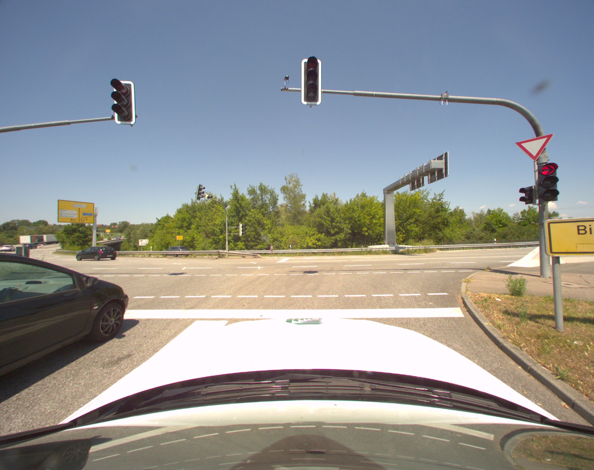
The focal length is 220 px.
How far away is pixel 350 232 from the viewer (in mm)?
29194

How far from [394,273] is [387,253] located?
1757 centimetres

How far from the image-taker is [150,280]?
28.7 feet

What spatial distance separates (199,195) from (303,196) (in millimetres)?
22832

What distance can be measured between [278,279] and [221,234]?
88.3ft

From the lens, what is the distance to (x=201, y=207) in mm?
43106

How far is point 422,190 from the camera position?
3678 centimetres

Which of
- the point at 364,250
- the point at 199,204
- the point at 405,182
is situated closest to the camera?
the point at 405,182

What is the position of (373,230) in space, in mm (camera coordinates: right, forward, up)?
(9321, 28514, 417)

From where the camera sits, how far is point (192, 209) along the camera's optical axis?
43.2m

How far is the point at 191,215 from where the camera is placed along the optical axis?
4452cm

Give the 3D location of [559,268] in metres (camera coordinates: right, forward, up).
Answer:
(9.84, 8.46, -1.31)

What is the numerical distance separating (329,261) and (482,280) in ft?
30.7

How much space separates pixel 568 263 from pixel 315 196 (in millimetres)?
25828

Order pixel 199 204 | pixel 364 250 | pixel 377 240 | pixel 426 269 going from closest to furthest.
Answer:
pixel 426 269 < pixel 364 250 < pixel 377 240 < pixel 199 204

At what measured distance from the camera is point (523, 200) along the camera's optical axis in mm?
7338

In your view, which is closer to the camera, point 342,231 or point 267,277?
point 267,277

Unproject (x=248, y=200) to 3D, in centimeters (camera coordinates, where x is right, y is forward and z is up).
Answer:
(-876, 3687, 548)

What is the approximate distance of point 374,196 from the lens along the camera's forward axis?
98.7 feet

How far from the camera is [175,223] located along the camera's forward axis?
147 feet

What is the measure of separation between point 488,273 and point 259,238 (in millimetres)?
25373

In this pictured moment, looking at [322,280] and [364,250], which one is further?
[364,250]

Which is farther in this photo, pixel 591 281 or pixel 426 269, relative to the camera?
pixel 426 269
